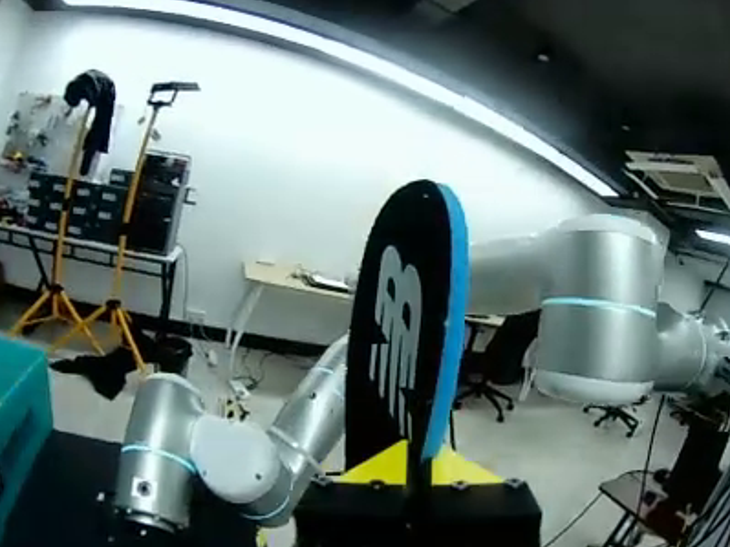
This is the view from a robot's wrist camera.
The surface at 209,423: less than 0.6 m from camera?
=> Yes
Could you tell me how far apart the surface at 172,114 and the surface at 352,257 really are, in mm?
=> Roughly 1915 mm
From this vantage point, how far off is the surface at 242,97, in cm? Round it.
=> Roughly 269 cm
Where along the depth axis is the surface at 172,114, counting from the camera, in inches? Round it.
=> Roughly 100 in
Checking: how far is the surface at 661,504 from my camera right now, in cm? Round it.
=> Roughly 71 cm
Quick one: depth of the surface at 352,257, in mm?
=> Roughly 3252 mm
